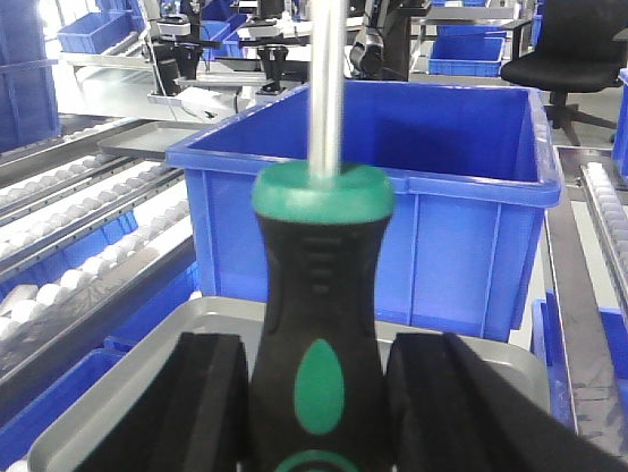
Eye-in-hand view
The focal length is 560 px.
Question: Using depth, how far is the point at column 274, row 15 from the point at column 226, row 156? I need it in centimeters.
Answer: about 83.1 cm

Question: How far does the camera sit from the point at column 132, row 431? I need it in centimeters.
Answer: about 8.5 cm

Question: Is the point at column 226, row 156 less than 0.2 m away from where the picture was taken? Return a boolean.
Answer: false

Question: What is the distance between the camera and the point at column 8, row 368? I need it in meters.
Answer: about 0.469 m

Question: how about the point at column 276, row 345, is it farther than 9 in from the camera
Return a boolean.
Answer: false

